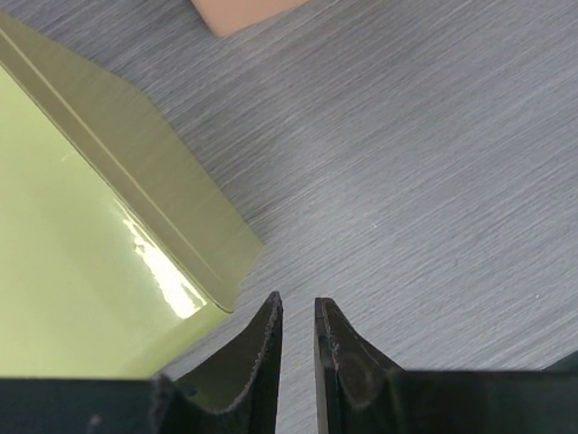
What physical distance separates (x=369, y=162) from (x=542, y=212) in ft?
0.462

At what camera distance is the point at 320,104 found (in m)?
0.349

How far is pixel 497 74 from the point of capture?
13.50 inches

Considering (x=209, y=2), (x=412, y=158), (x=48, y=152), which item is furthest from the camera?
(x=412, y=158)

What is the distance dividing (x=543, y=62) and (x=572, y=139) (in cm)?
6.2

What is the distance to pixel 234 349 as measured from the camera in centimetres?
9.6

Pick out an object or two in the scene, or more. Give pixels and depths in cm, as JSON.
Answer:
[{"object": "lime-green cabinet", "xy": [42, 220], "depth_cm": 16.6}]

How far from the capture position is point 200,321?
177mm

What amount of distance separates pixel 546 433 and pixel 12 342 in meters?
0.189

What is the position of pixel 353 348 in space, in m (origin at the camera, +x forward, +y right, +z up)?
(0.096, 0.014, -0.028)

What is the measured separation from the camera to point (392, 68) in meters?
0.346

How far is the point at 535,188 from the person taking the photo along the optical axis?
0.348 metres

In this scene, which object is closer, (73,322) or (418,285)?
(73,322)

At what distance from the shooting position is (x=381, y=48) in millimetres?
345

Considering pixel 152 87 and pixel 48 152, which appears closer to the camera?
pixel 48 152

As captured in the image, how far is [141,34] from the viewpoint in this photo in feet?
1.148

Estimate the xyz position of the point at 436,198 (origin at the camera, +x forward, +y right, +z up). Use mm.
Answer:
(351, 114, 14)

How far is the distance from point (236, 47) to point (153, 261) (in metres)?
0.226
